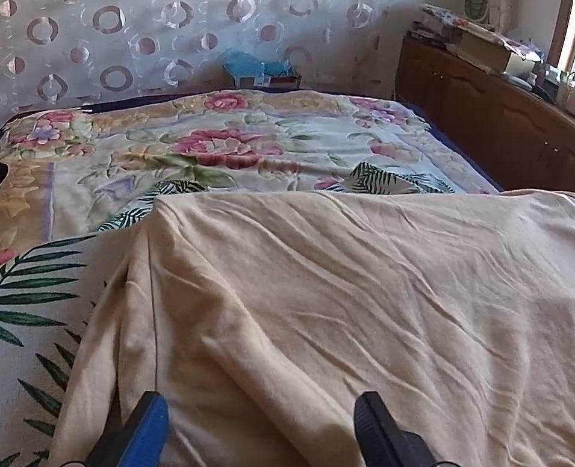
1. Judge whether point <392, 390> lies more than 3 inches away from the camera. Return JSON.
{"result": true}
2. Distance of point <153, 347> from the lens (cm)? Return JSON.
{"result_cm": 13.4}
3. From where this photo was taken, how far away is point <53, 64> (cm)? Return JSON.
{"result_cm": 141.3}
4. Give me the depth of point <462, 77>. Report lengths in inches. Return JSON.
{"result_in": 63.6}
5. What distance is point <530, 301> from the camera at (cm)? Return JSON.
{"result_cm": 19.5}
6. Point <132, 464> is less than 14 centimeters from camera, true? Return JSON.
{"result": true}
